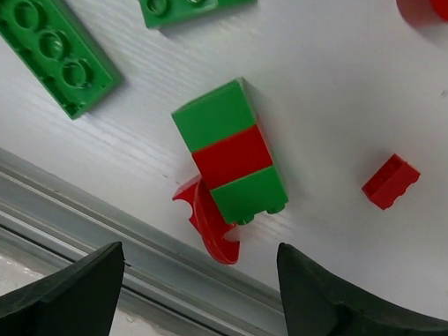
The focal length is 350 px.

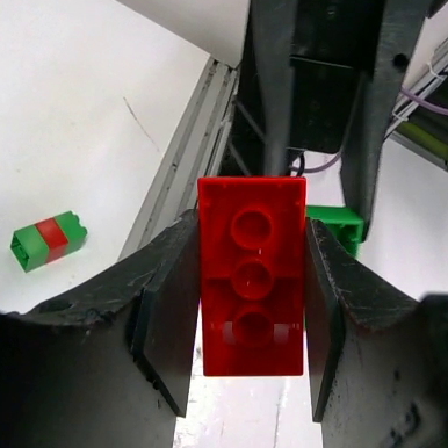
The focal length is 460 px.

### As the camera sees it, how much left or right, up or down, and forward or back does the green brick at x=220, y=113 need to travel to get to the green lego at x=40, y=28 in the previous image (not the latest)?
3.3 inches to the left, 1.7 inches up, 0.6 inches forward.

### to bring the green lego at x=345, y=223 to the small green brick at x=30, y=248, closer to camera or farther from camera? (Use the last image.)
Farther.

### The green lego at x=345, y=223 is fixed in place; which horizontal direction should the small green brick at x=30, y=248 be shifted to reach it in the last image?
Right.

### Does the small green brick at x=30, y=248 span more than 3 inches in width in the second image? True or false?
False.

